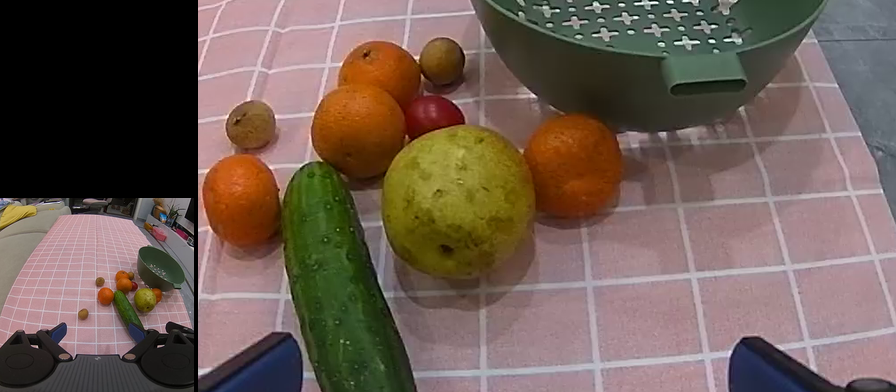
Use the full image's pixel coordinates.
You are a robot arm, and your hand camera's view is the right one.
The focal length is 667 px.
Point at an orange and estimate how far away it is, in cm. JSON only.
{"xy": [574, 165], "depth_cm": 28.7}
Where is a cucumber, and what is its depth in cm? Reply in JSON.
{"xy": [350, 323], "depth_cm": 24.7}
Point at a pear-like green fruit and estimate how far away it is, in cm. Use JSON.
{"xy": [458, 200], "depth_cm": 25.1}
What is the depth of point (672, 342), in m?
0.27
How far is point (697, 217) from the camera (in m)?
0.31
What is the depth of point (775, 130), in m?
0.34
